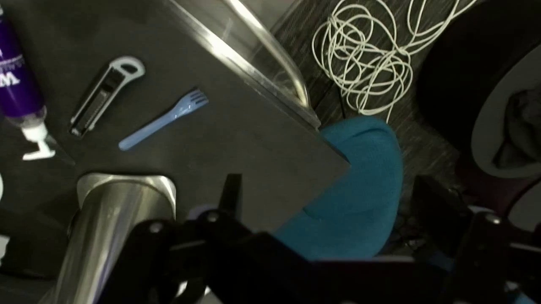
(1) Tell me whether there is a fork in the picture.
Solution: Yes, there is.
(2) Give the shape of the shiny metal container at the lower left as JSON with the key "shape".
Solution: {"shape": "cylindrical"}
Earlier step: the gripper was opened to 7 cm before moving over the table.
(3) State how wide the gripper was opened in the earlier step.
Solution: The gripper was opened to 7 cm.
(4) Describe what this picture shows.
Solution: A dark tabletop holds a blue fork, a utility knife, a purple bottle and a shiny metal container, with a teal seat and a tangle of white cord beyond its edge.
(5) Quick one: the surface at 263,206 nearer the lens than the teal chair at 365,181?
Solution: Yes
